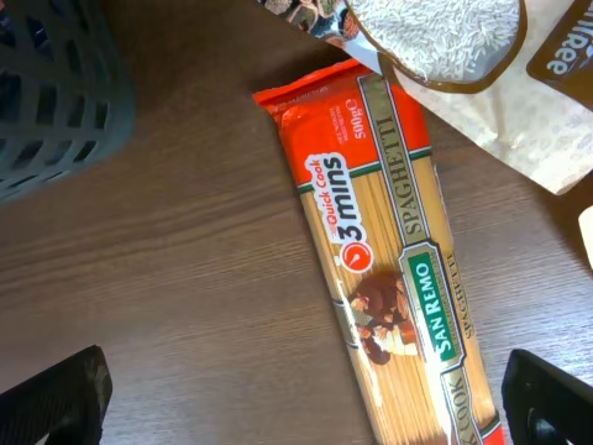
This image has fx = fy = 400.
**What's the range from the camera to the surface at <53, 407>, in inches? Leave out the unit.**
3.0

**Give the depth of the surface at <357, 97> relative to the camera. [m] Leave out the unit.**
0.230

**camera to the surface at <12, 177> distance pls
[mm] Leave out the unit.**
206

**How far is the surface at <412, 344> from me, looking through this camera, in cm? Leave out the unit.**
23.8

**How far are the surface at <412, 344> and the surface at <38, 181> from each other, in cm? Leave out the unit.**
24.6

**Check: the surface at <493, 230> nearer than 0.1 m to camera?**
no

